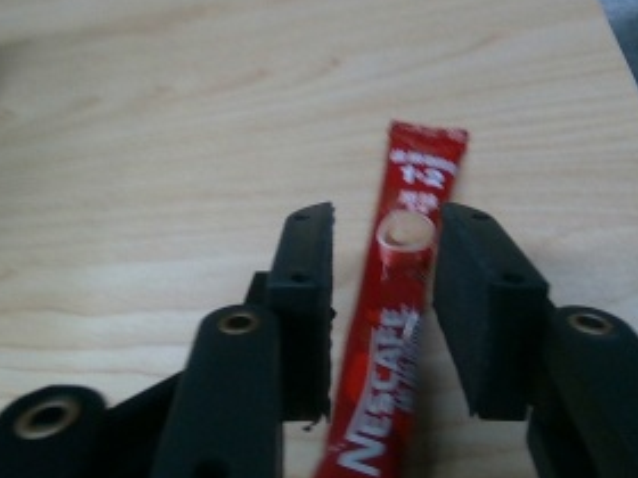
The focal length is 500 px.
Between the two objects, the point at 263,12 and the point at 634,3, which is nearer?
the point at 263,12

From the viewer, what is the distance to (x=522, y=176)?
15.4cm

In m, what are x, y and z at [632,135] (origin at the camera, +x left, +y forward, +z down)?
(-0.100, 0.153, -0.033)

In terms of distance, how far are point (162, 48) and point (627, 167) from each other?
21.4 centimetres

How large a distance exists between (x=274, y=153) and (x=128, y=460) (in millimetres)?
138

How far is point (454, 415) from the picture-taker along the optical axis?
12.2 centimetres

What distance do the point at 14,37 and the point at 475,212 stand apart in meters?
0.316

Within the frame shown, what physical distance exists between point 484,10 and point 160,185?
0.500ft

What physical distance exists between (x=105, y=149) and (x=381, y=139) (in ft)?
0.394

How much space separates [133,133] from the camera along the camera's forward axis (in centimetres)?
21.7

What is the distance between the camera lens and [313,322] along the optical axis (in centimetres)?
7.7

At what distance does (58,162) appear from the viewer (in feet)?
0.717

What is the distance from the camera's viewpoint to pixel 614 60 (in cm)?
17.2

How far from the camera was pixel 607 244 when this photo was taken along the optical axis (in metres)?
0.136

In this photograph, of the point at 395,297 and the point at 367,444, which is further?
the point at 395,297

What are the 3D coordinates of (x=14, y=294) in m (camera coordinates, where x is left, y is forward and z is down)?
(0.109, 0.181, 0.020)

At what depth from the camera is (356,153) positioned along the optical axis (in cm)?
17.7

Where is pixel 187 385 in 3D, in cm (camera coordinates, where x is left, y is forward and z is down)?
(1.5, 6.0, 1.7)

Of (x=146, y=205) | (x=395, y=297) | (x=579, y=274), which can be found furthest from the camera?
(x=146, y=205)

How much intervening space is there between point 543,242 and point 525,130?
45 millimetres

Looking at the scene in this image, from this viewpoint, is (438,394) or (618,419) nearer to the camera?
(618,419)

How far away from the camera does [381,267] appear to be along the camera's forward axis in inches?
4.76

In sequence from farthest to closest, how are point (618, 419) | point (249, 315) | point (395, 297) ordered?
point (395, 297)
point (249, 315)
point (618, 419)
